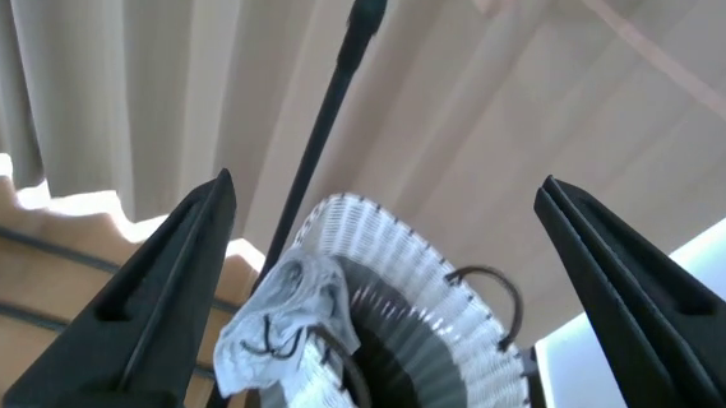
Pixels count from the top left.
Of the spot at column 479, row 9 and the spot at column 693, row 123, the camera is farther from the spot at column 693, row 123.
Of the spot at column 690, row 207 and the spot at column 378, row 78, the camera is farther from the spot at column 690, row 207.
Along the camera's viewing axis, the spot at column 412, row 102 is 0.756 m out.
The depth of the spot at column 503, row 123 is 0.785 m.
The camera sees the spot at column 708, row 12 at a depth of 0.631 m.
